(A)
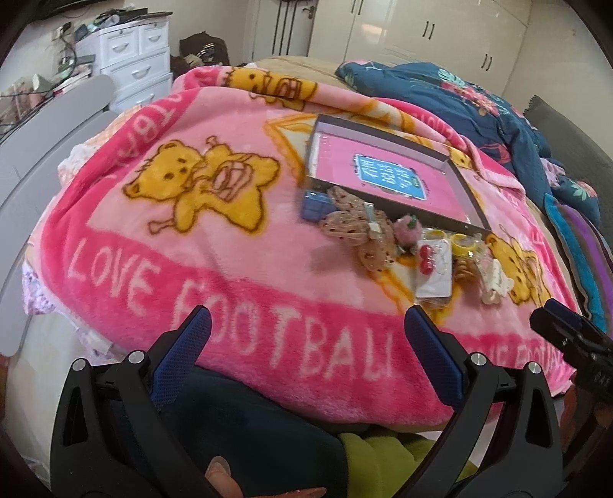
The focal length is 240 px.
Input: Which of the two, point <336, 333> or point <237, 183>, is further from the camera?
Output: point <237, 183>
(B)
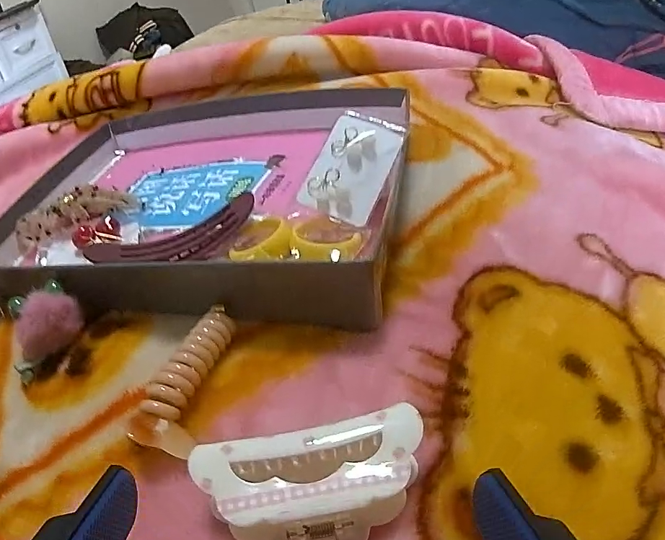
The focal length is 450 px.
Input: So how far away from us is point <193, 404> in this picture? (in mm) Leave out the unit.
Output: 177
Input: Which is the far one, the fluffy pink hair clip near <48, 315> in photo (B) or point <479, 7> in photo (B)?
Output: point <479, 7> in photo (B)
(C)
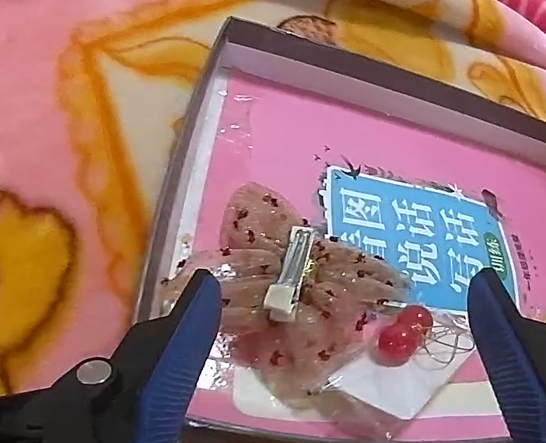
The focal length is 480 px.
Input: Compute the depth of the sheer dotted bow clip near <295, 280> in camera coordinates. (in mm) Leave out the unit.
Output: 197
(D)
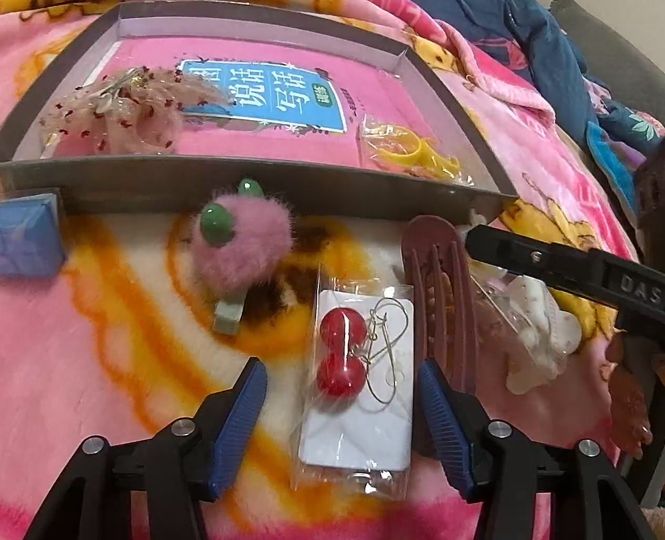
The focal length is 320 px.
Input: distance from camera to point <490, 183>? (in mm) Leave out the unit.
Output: 213
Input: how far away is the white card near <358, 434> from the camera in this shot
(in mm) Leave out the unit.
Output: 100
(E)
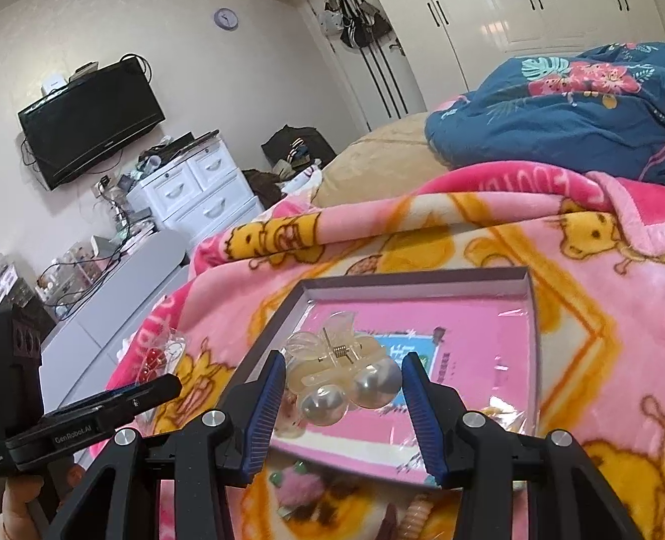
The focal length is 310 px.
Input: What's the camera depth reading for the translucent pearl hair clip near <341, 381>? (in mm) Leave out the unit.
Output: 108
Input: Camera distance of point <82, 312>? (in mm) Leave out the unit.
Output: 884
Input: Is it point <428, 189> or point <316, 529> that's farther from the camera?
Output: point <428, 189>
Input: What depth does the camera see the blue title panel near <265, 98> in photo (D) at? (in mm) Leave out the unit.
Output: 198
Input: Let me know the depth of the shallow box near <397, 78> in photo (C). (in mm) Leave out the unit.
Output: 303
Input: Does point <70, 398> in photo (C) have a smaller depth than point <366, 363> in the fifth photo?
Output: Yes.
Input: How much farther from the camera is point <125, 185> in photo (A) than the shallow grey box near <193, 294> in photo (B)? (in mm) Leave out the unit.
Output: 36
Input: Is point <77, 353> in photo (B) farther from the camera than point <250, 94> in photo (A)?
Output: No.
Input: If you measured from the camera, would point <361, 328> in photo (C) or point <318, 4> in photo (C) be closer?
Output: point <361, 328> in photo (C)
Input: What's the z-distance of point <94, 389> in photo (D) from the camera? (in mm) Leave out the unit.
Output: 88
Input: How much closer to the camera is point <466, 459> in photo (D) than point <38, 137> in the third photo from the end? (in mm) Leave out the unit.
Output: 168
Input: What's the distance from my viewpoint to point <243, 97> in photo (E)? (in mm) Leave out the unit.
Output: 2016
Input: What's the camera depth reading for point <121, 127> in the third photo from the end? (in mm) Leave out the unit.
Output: 252
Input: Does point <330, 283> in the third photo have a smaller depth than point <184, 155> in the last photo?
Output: Yes.
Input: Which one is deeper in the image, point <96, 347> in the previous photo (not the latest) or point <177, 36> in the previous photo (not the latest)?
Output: point <177, 36> in the previous photo (not the latest)
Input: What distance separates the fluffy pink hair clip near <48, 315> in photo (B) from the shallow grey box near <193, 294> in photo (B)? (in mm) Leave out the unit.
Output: 82
